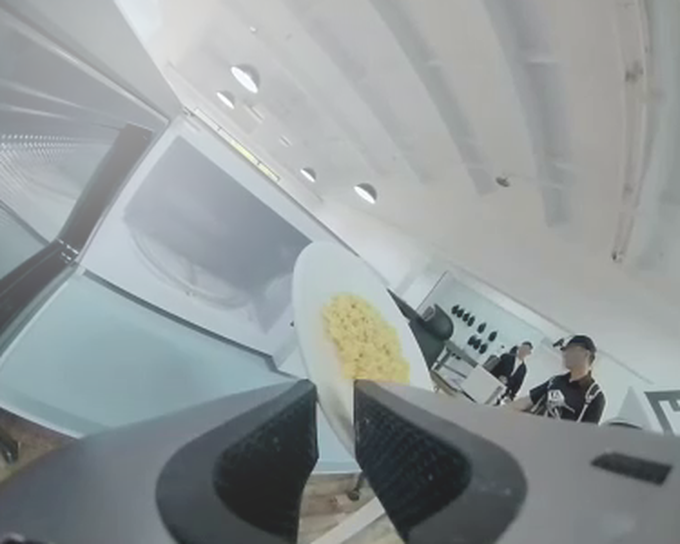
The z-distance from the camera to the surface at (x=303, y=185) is 6.96 metres.
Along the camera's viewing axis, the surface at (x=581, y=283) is 3.52 metres out.
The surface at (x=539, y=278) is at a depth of 3.96 metres.
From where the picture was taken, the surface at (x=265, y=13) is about 3.13 metres away.
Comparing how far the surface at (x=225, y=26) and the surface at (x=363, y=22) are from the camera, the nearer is the surface at (x=363, y=22).
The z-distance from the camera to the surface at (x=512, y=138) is 3.14 metres.
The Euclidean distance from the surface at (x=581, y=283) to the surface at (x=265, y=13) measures 6.54 metres.
